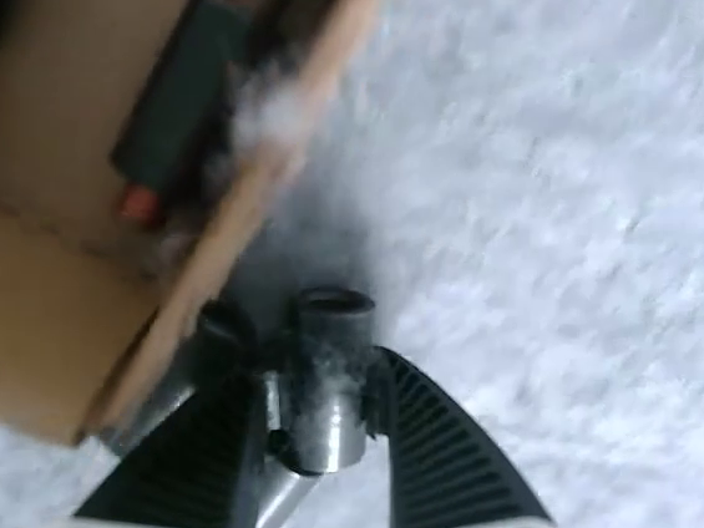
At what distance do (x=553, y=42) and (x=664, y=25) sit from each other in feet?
0.077

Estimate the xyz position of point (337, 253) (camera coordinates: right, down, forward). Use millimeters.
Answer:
(-3, -2, 121)

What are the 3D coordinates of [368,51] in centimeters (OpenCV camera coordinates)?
(0.3, -4.2, 11.1)

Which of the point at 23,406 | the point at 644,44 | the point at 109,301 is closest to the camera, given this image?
the point at 23,406

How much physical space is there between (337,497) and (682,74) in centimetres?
12.2

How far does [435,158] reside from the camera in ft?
0.385

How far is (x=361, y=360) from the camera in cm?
11.0

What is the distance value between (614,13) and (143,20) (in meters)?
0.092

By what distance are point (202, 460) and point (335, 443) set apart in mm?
30

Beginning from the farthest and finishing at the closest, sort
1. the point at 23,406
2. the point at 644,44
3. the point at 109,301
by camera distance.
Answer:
1. the point at 644,44
2. the point at 109,301
3. the point at 23,406

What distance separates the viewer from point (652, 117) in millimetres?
119

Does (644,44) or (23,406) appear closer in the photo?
(23,406)

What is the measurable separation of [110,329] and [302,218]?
0.046m

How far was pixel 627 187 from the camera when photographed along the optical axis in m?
0.122

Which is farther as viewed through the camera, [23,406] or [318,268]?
[318,268]

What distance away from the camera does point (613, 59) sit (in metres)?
0.115

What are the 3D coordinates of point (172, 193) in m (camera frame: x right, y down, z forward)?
(-0.032, -0.013, 0.100)

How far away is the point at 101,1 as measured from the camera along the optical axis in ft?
0.339

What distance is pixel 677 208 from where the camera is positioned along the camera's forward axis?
12.4 centimetres

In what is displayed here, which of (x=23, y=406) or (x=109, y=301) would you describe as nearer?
(x=23, y=406)

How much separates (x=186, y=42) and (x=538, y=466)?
0.122m

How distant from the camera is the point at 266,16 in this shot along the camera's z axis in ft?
0.315

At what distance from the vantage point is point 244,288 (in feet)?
0.398
